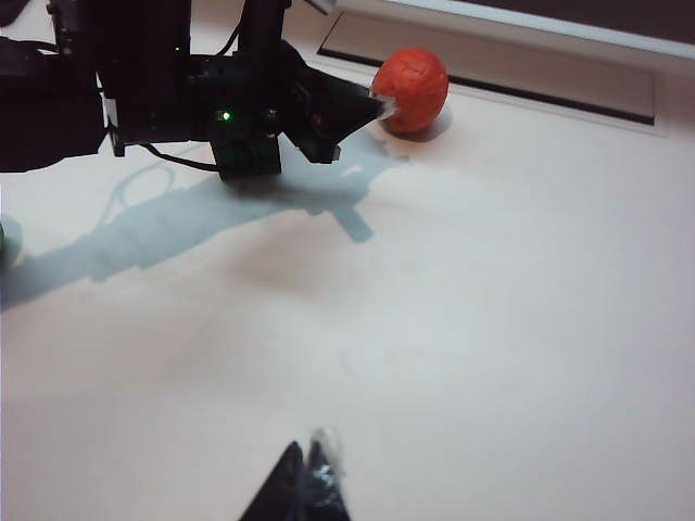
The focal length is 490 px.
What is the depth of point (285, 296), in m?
0.385
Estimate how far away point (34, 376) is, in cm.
34.5
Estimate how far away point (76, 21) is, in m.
0.253
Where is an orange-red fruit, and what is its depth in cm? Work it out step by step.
Pixel: (414, 76)
Endpoints: (397, 51), (427, 125)
Span in pixels = sqrt((427 - 397)^2 + (125 - 51)^2) = 80 px
True span ≈ 7.1 cm
Distance from the camera = focal length * true span / span in pixels = 490 * 7.1 / 80 = 43.5 cm
